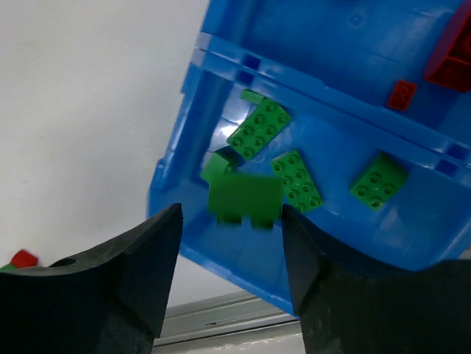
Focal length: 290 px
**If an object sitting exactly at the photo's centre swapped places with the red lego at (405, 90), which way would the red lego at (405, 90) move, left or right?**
left

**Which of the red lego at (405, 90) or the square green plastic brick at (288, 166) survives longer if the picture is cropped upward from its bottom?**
the red lego

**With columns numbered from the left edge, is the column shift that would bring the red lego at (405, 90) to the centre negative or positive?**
negative

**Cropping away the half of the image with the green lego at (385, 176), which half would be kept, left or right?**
left

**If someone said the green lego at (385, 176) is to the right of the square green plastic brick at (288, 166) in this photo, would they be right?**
yes

